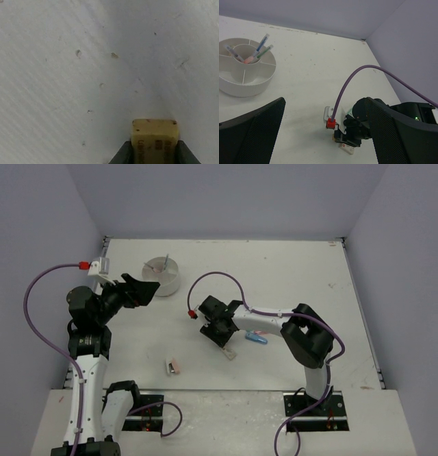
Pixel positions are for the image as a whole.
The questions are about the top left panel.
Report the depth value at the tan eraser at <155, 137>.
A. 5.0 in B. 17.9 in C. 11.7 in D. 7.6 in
A

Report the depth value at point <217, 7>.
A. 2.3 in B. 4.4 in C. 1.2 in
B

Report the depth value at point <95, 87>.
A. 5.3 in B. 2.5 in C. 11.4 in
A

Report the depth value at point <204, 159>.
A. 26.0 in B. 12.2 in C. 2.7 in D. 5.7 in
D

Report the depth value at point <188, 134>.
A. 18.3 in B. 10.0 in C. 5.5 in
C

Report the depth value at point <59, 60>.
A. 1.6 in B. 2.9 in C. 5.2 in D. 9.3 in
C

